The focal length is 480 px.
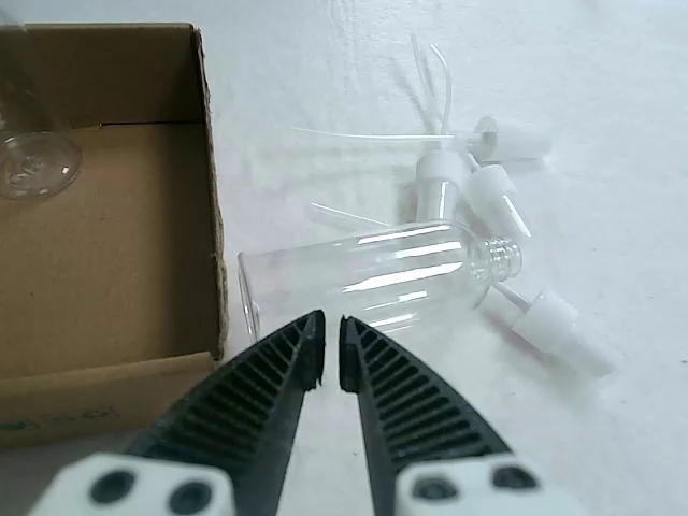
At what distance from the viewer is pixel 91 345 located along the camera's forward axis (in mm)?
184

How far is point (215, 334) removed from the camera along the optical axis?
0.632 feet

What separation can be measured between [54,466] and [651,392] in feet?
0.766

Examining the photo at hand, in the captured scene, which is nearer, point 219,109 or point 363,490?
point 363,490

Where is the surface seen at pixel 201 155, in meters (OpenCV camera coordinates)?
(-0.074, -0.050, 0.237)

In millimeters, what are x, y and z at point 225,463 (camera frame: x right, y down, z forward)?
(-21, 34, 81)

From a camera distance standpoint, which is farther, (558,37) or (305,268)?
(558,37)

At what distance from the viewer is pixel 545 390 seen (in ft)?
0.662

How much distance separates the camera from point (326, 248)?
0.221 meters

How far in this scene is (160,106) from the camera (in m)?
0.231

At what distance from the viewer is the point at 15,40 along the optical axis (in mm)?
184

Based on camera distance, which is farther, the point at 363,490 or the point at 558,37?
the point at 558,37

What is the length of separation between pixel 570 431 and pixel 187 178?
19.9cm

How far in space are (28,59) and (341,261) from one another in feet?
0.495

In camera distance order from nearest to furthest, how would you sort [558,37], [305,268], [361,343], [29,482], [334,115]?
[361,343], [29,482], [305,268], [334,115], [558,37]

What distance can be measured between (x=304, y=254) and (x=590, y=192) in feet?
0.535

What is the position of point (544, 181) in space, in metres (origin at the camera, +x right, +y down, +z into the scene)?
(0.105, -0.042, 0.265)

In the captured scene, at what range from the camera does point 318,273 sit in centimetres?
21.3

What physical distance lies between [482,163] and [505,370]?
4.37 inches

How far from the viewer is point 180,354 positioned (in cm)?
18.7

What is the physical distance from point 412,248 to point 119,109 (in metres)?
0.152

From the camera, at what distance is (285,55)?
0.940 feet

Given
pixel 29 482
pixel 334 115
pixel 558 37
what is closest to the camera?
pixel 29 482
